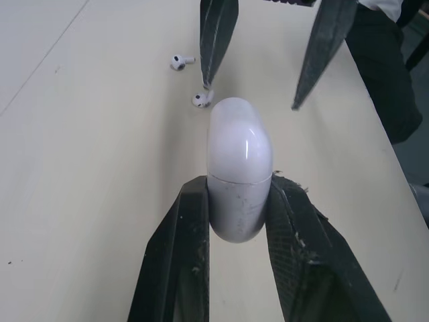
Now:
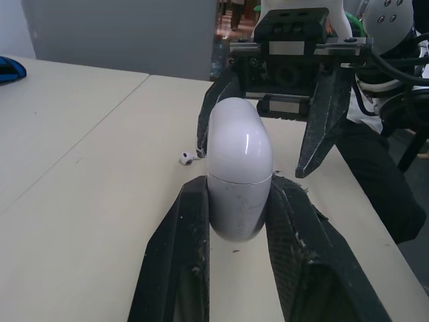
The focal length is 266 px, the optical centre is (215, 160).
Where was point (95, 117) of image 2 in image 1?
[70, 16]
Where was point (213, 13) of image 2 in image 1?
out of view
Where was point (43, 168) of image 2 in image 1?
[21, 82]
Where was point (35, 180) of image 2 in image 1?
[16, 97]
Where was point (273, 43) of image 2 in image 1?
out of view
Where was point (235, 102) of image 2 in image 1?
on the gripper
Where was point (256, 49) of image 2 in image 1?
out of view
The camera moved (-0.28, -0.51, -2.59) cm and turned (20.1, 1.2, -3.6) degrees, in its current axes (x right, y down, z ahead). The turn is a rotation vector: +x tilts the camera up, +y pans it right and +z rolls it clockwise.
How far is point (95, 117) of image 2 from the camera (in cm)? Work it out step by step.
In image 1: (70, 16)
Lens distortion: small
With the camera's turn undone = (70, 16) rotated by (-20.1, -1.2, 3.6) degrees = (86, 112)
Disparity in x = 86 - 95 = -9 px, too small to triangulate
Estimated depth ≈ 42.0 cm
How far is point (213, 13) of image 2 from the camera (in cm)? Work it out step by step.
In image 1: out of view, so can't triangulate
Estimated depth ≈ 71.4 cm
